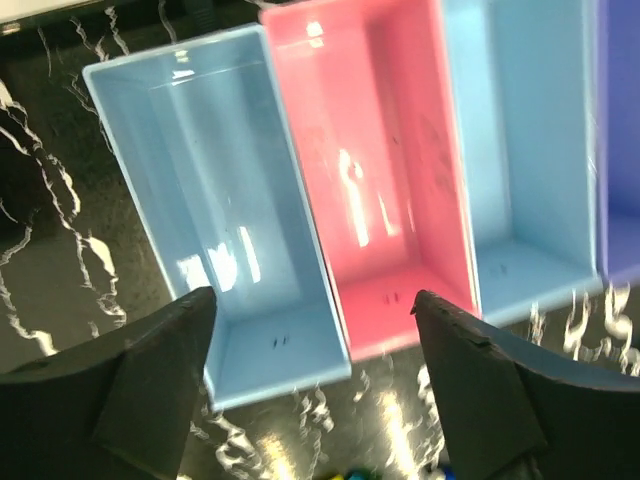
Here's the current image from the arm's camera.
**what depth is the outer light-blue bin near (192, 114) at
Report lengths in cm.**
Roughly 22.5 cm.

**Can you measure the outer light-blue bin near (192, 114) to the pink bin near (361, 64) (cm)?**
About 10.3 cm.

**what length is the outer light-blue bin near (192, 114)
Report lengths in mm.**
Best guess, 168 mm.

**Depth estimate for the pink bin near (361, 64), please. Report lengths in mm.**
It's 230 mm away.

